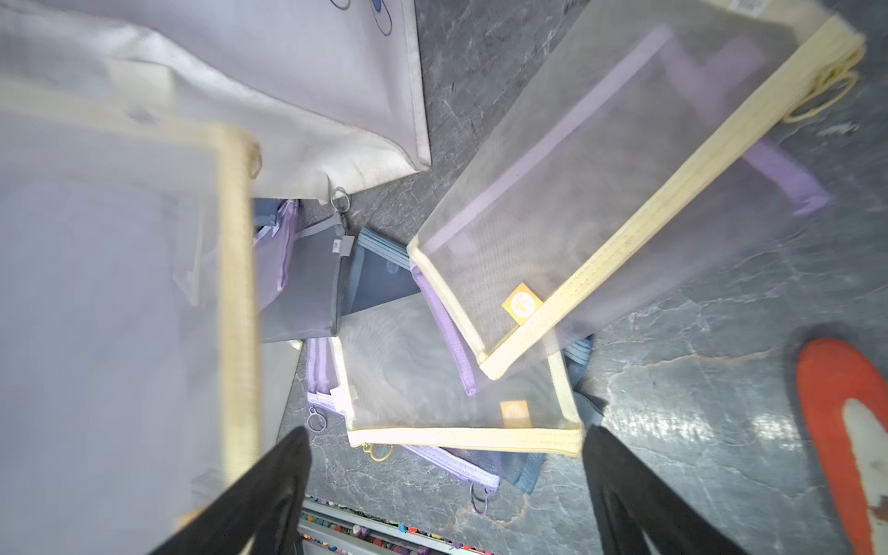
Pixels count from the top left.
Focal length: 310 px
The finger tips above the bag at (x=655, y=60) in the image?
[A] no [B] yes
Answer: [A] no
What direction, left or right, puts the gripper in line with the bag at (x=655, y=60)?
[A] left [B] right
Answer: [B] right
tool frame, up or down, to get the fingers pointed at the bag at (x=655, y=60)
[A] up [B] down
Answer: [A] up
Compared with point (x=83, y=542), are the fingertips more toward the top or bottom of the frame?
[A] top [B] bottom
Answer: [A] top
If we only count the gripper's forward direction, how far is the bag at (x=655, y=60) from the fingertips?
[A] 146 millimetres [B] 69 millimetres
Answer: [A] 146 millimetres
